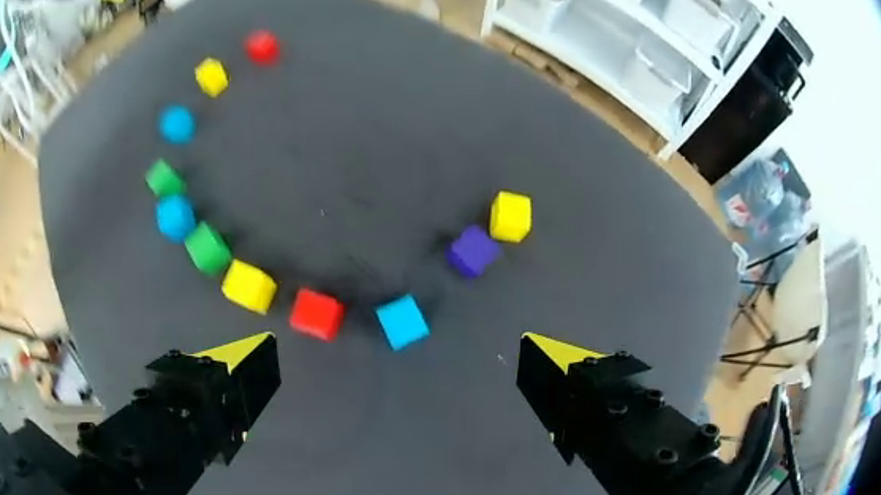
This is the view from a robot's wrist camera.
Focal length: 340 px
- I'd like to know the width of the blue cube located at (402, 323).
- About 3.2 centimeters.
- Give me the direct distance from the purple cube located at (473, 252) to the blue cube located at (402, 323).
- About 8.1 centimeters.
